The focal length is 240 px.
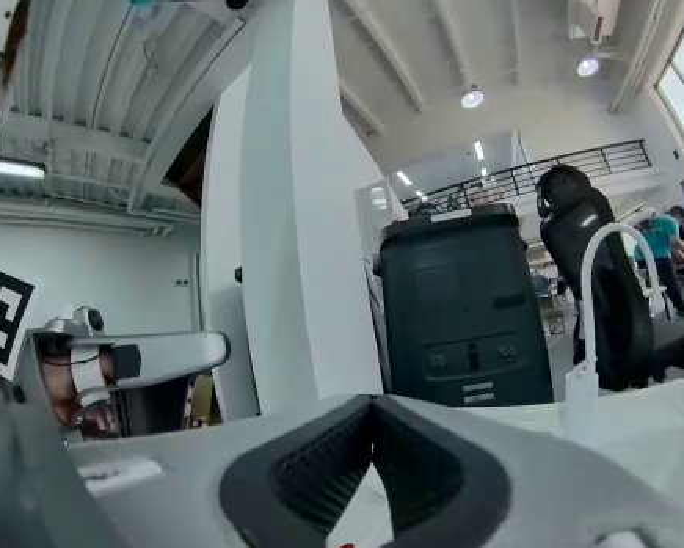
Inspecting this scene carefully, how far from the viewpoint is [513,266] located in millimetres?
642

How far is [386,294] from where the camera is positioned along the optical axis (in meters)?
0.83

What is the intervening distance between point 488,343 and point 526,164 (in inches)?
240.29

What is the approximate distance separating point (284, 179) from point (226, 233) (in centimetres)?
96.3

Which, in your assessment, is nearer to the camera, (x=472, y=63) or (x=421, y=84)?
(x=472, y=63)

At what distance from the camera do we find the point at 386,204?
7.093ft

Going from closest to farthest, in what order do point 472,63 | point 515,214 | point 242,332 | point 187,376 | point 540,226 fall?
point 187,376, point 515,214, point 540,226, point 242,332, point 472,63

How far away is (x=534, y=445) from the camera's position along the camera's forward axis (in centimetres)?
4.8

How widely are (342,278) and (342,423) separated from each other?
461 mm

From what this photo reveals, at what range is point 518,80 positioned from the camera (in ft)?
12.76

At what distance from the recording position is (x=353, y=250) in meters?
0.60

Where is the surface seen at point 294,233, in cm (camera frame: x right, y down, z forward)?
(-9.3, -7.9, 45.4)

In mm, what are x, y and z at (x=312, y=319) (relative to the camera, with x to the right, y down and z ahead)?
(-55, 86, 442)

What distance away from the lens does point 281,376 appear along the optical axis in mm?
465

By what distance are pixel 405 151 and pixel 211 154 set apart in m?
5.63

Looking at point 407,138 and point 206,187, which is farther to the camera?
point 407,138

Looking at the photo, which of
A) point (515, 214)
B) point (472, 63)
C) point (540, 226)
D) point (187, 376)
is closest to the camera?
point (187, 376)

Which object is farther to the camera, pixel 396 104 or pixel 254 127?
pixel 396 104

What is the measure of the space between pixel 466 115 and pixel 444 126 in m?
0.65

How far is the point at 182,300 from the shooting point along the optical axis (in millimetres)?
3345

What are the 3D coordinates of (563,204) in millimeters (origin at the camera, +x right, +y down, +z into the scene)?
(778, -252, 605)

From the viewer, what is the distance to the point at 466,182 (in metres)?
5.24

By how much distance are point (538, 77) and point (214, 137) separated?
7.16m
